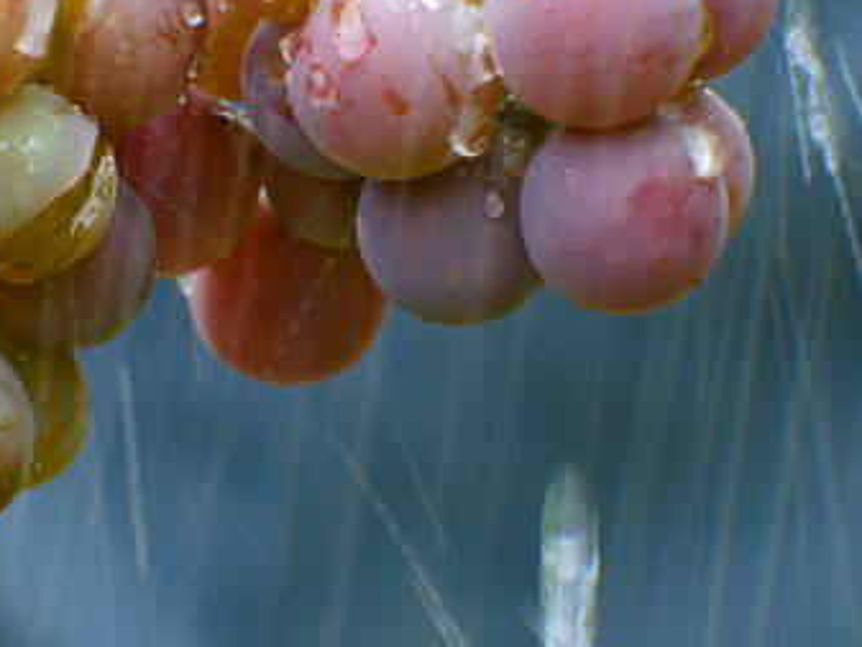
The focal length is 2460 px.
Question: Estimate the camera's range to the translucent grape near (594, 21). Answer in a sentence.
Answer: In this image, the depth of the translucent grape near (594, 21) is roughly 191 mm.

Question: So is the spot at (267, 54) further from the camera than 100 mm, would you say? (yes/no)
Answer: yes

Question: Is the spot at (617, 164) at less than 100 mm from the camera? (yes/no)
Answer: no

Question: In this picture, how far from the camera is the spot at (8, 72)? Answer in a sentence.
Answer: The depth of the spot at (8, 72) is 200 mm.

